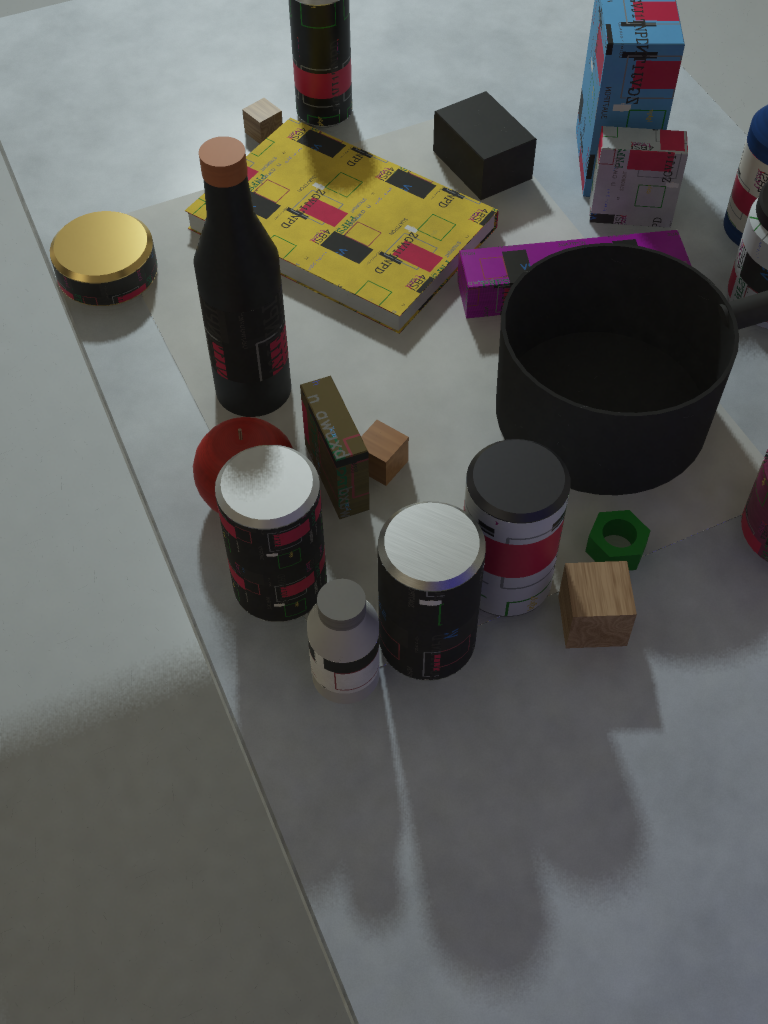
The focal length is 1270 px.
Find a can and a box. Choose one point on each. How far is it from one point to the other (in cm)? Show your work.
Can: pixel (429, 589), depth: about 75.4 cm
Box: pixel (484, 145), depth: about 110.2 cm
Gap across the image: about 37.0 cm
Depth gap = 110.2 - 75.4 = 34.8 cm
Total distance = sqrt(gap across the image^2 + depth gap^2) = sqrt(37.0^2 + 34.8^2) = 50.8 cm
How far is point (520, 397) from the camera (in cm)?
90.7
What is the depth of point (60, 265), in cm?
103.4
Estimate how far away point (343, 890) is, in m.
0.77
